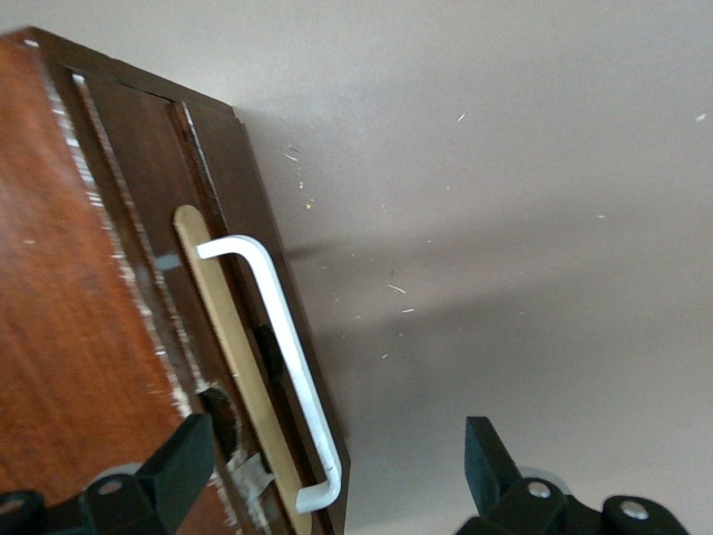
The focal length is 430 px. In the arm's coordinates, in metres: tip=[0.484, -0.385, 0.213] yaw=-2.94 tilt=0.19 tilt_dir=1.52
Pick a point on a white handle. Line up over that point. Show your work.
White handle: at (318, 496)
Spot straight below the gripper: (360, 275)
Gap right in the picture ≈ -0.017 m
Gap up in the picture ≈ -0.081 m
Picture right, in the arm's axes = (cos(yaw), sin(yaw)) = (cos(-2.94), sin(-2.94)) = (-0.980, -0.200)
Picture up, in the arm's axes = (-sin(yaw), cos(yaw)) = (0.200, -0.980)
Move = gap right × picture right + gap up × picture up = -0.017 × (-0.980, -0.200) + (-0.081) × (0.200, -0.980) = (0.000, 0.083) m
Goal = tip + move = (0.484, -0.385) + (0.000, 0.083) = (0.484, -0.302) m
Distance to move = √(0.000² + 0.083²) = 0.083 m
Lined up before moving (within 0.02 m)? 0.083 ≥ 0.02, so no
